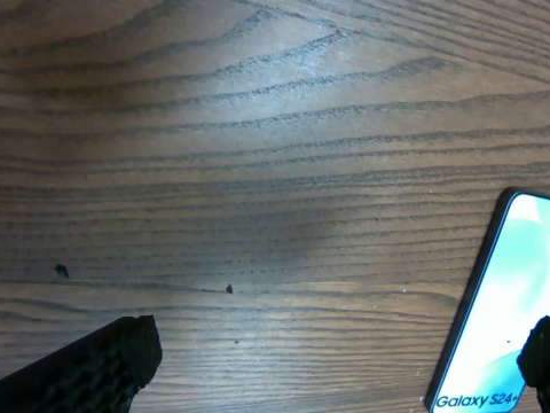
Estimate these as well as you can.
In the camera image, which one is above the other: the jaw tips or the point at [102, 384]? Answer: The jaw tips.
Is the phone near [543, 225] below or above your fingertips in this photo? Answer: Above.
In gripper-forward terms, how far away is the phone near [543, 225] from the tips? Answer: 12.1cm.
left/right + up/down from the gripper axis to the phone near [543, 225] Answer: Right by 12.9cm, down by 3.3cm.
